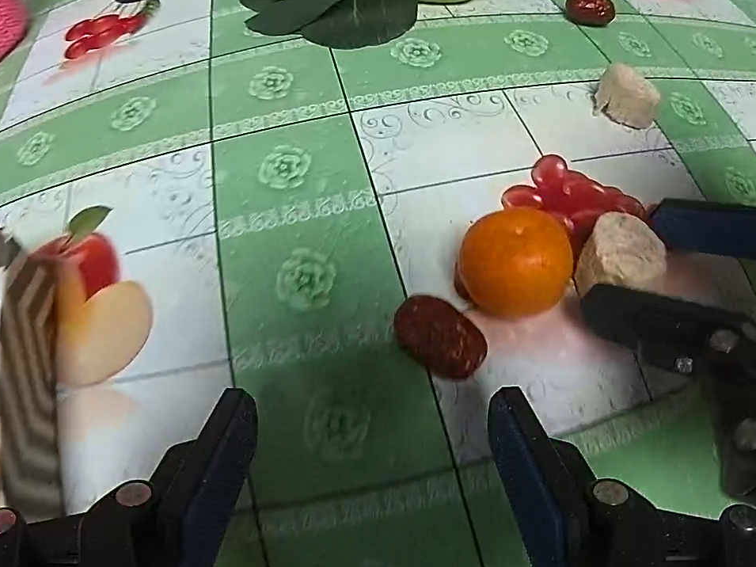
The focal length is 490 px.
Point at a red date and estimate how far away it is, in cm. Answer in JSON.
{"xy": [441, 334], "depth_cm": 13.3}
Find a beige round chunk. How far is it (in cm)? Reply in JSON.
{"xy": [621, 253], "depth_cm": 13.7}
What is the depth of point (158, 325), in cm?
15.1
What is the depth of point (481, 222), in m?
0.137
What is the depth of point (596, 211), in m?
0.167
